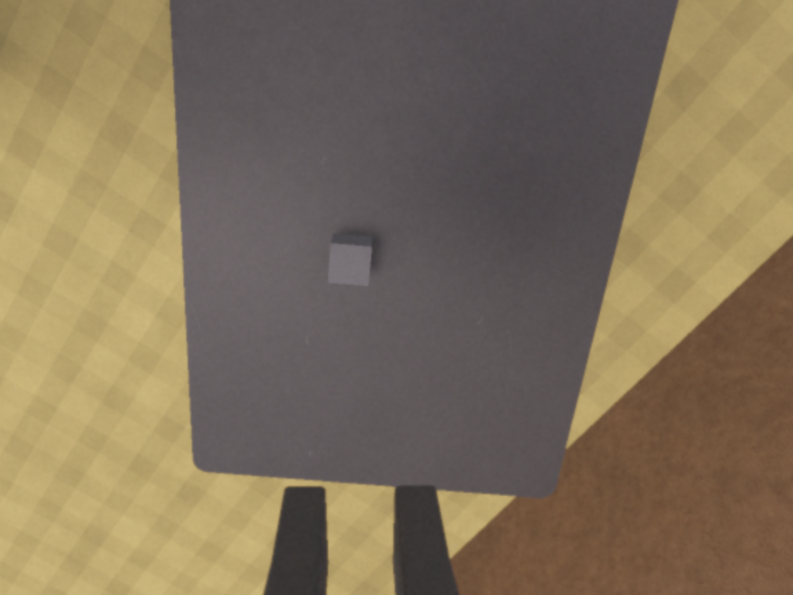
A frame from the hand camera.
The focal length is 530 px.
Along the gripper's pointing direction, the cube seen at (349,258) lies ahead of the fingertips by 22.6 centimetres.
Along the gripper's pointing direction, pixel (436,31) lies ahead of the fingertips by 25.3 centimetres.
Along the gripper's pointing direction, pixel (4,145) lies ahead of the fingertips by 26.1 centimetres.
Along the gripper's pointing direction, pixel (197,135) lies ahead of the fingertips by 25.6 centimetres.
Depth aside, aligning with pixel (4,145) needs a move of 23.5 centimetres left and 6.6 centimetres up.
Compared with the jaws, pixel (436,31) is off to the right.
